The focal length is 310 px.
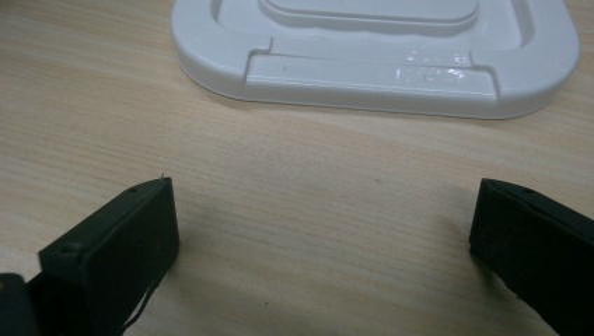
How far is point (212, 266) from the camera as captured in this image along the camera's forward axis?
9.4cm

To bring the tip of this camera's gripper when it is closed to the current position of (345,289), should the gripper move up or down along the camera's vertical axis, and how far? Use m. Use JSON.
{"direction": "down", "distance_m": 0.028}

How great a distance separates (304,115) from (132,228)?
0.08 metres

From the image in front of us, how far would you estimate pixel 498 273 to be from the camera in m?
0.08

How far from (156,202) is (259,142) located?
0.165 feet

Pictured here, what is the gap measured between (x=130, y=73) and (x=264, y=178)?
77 mm

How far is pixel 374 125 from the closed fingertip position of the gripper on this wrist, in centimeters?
3.4

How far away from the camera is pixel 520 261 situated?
0.07 meters

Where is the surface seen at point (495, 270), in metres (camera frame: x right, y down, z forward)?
(0.052, 0.027, 0.079)

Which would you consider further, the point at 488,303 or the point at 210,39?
the point at 210,39

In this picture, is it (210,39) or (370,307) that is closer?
(370,307)

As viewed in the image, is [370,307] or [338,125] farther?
[338,125]

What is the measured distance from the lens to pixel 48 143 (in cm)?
11.4

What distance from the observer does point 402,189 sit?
10.6cm

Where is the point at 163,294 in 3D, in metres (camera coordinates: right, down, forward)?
(-0.039, 0.038, 0.090)

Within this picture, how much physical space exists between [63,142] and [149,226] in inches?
2.95

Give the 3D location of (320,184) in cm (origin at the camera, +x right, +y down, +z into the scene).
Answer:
(0.9, 0.5, 10.6)

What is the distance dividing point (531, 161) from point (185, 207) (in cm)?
12.5

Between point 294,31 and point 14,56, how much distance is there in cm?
12.4

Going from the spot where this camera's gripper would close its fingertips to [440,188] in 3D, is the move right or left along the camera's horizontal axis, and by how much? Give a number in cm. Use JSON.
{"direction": "right", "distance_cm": 4.2}

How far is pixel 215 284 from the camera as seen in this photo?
9.2 centimetres

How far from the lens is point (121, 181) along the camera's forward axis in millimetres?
107

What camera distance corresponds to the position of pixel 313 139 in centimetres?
11.5

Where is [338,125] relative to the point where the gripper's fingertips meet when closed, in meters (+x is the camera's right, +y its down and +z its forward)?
(0.007, -0.025, 0.005)

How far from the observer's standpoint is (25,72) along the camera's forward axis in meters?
0.13
